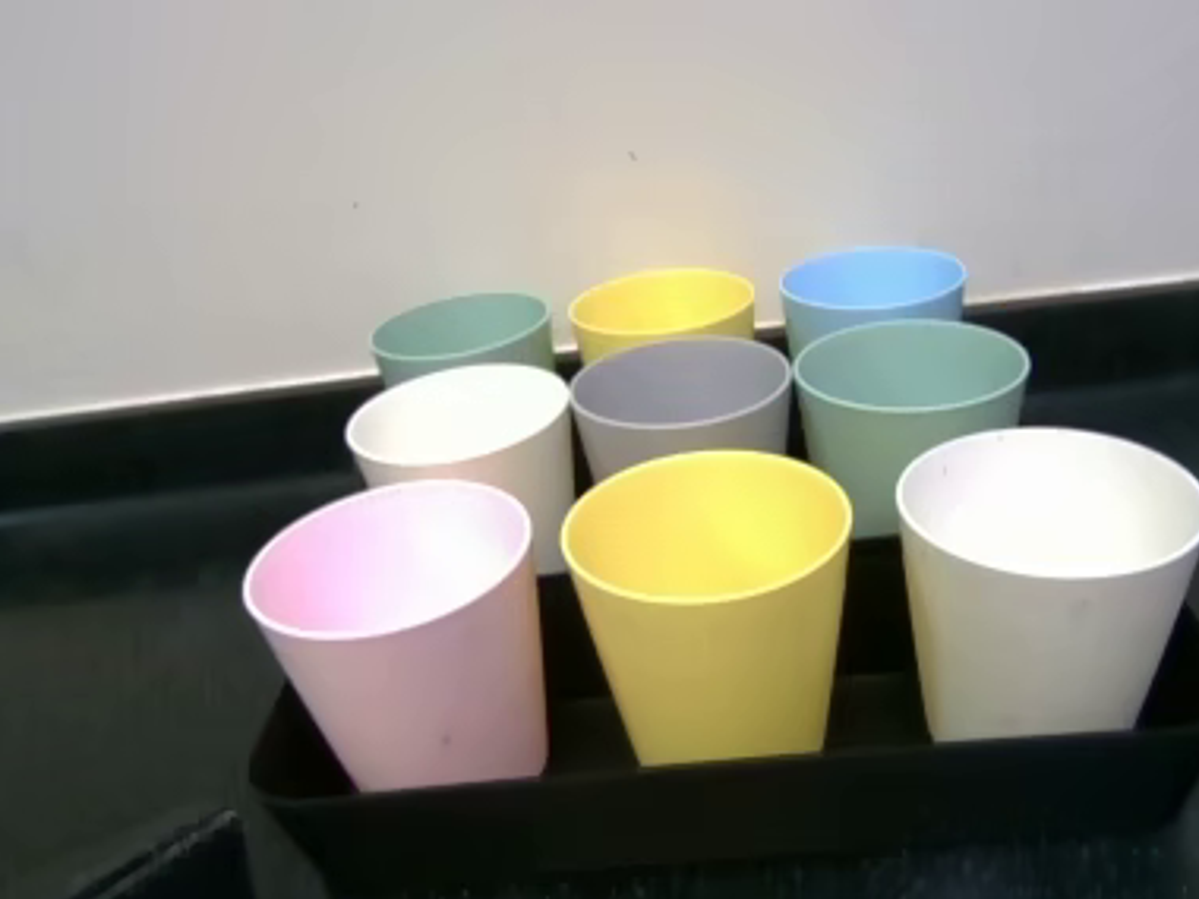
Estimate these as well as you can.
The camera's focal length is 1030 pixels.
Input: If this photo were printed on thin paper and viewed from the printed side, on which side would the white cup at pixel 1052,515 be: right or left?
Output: Right.
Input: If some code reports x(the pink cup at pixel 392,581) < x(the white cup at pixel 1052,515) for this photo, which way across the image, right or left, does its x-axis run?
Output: Right.
